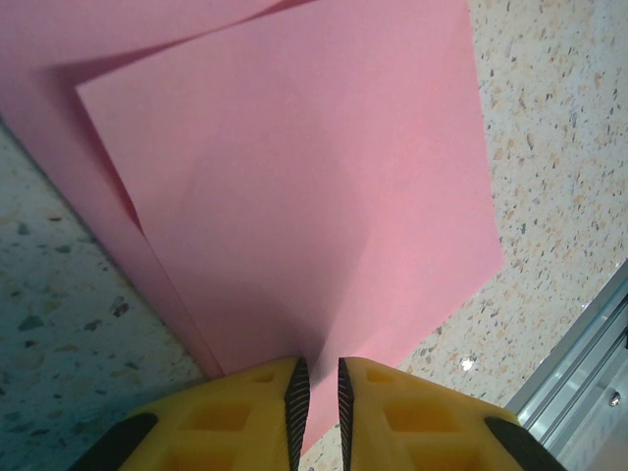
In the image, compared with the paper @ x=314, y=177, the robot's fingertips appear lower.
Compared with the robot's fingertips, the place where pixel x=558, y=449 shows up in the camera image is lower.
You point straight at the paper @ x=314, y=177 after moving 0.1 centimetres left and 4.7 centimetres up.
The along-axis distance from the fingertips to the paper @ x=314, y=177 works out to 0.9 centimetres.
